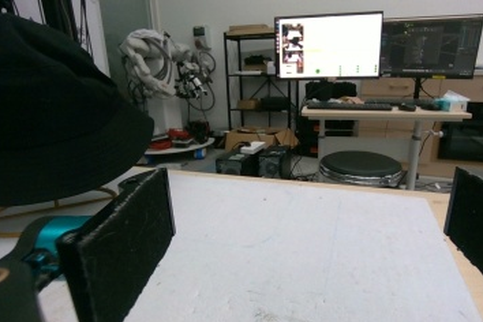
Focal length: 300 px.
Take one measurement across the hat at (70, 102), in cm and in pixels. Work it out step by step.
Physical span ≈ 20.6 cm
Endpoints: (70, 38), (70, 195)
Span in the image = 195 - 38 = 157 px
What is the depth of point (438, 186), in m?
2.34
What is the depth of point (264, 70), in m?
3.07
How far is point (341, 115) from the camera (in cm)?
145.9
